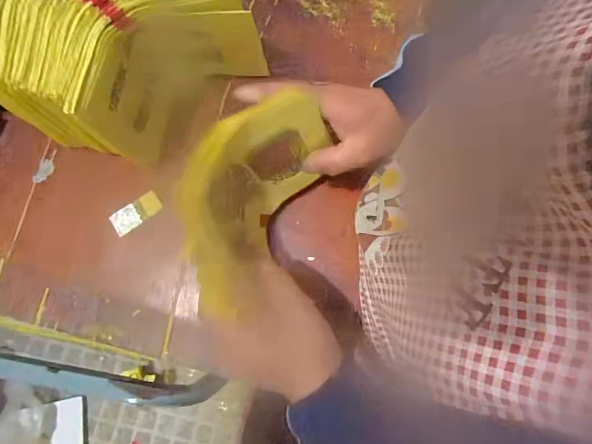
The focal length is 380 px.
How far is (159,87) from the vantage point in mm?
388

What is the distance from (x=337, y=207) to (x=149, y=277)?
0.666 ft

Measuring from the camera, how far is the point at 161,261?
0.410m

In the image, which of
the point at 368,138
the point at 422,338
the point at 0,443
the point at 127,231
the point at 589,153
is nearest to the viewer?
the point at 589,153

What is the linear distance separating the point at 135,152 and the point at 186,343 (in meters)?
0.196

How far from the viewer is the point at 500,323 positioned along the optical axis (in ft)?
0.501

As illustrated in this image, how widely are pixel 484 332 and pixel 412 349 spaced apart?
0.047 meters

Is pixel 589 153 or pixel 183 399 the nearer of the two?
pixel 589 153

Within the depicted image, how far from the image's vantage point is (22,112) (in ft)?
1.232

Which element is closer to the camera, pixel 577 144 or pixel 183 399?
pixel 577 144

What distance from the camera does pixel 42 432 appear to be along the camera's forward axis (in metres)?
0.607

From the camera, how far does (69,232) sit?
0.425m

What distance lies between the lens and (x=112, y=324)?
0.403 m

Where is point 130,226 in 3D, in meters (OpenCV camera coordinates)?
(-0.169, 0.002, 0.414)

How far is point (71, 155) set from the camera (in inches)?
16.82

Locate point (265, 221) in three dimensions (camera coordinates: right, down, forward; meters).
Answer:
(-0.029, -0.002, 0.384)

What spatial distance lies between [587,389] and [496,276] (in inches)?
1.95

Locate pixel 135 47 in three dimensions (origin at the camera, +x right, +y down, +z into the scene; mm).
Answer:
(-147, -162, 353)

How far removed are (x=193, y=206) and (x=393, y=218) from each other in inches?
5.50

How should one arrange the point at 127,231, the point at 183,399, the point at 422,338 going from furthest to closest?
the point at 127,231 → the point at 183,399 → the point at 422,338

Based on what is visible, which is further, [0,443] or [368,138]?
[0,443]

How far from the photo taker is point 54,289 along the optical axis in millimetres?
413

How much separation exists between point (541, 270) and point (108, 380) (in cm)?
34.2
